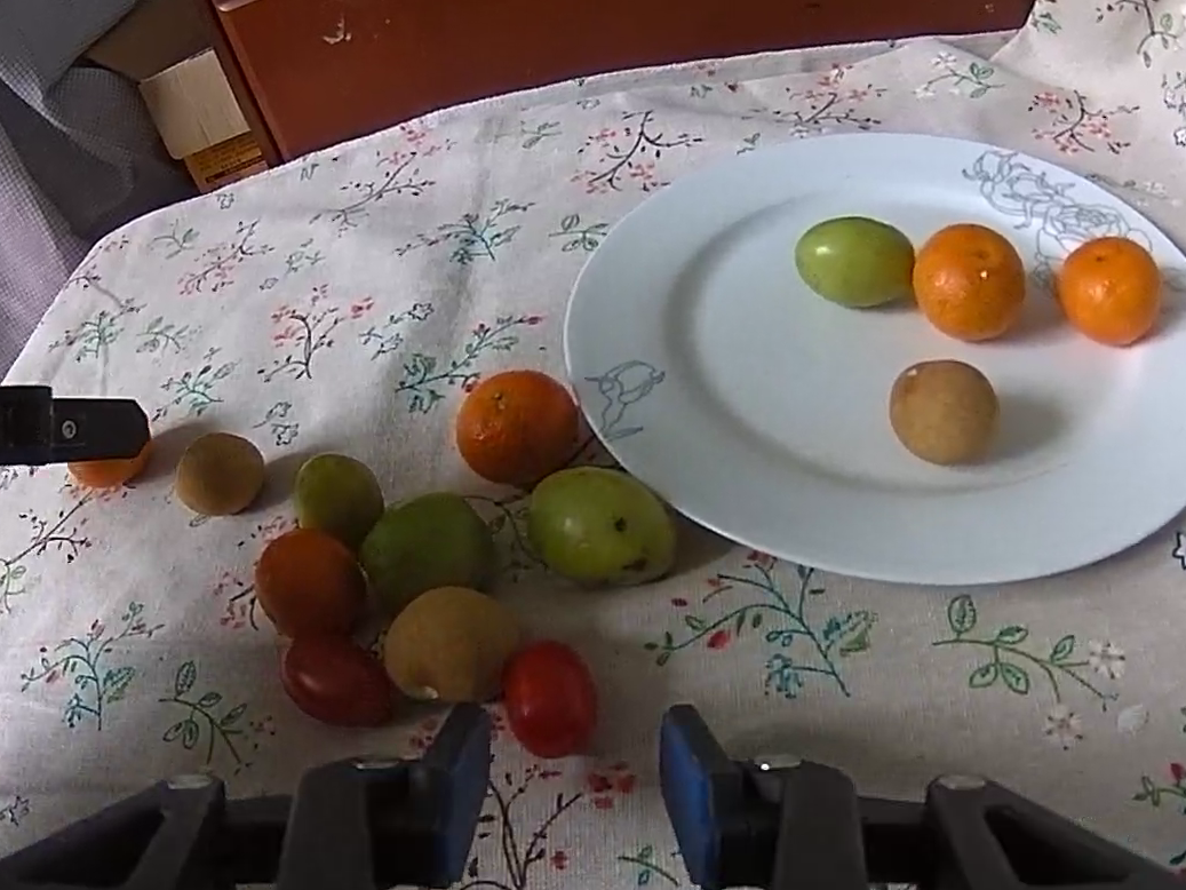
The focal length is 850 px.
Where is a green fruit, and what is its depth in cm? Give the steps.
Position in the image: (601, 525)
Endpoints: (527, 526), (676, 526)
Size in pixels = 676 - 527 = 149 px
Real size ≈ 3.6 cm
Distance = focal length * real size / size in pixels = 850 * 3.6 / 149 = 20.5 cm
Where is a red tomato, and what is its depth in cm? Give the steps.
Position in the image: (548, 694)
Endpoints: (548, 641), (548, 757)
Size in pixels = 757 - 641 = 116 px
Real size ≈ 2.5 cm
Distance = focal length * real size / size in pixels = 850 * 2.5 / 116 = 18.3 cm
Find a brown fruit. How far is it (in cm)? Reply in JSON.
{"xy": [945, 410], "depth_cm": 18.7}
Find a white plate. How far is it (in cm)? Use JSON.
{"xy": [727, 466], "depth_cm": 21.1}
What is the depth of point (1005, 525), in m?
0.18
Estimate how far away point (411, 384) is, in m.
0.28
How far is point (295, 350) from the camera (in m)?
0.32
